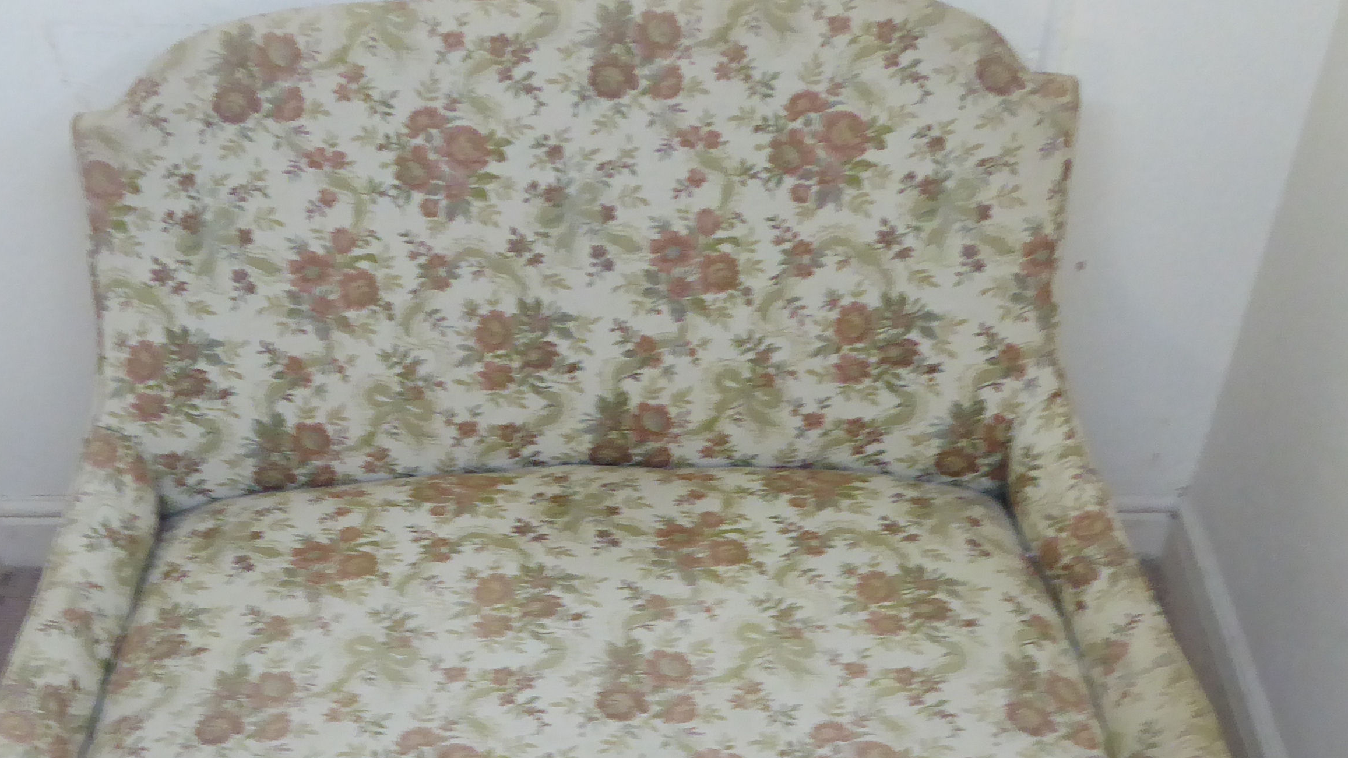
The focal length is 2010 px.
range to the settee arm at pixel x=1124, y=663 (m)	1.97
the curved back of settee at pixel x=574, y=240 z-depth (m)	2.11
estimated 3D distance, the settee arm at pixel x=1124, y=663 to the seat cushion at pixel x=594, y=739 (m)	0.53
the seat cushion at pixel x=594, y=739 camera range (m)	1.95
